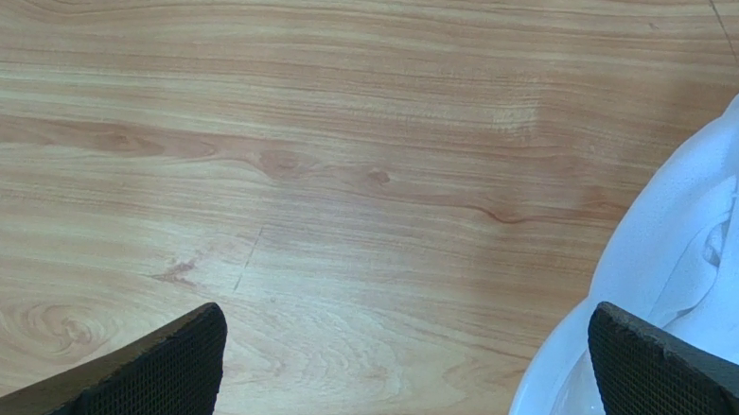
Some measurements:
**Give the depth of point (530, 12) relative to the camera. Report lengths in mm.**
Somewhere near 268 mm.

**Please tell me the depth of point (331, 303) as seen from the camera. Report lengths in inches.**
The depth is 11.2 in.

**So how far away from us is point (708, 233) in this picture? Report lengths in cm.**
Approximately 15.9 cm.

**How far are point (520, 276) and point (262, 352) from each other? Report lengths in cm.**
12.7 cm or so.

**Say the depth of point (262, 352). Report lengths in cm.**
Point (262, 352) sits about 29.2 cm away.

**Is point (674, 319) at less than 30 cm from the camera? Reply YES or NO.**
YES

